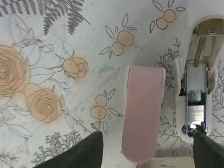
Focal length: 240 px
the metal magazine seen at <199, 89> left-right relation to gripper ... Right.
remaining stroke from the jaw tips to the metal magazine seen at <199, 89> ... 38 millimetres.
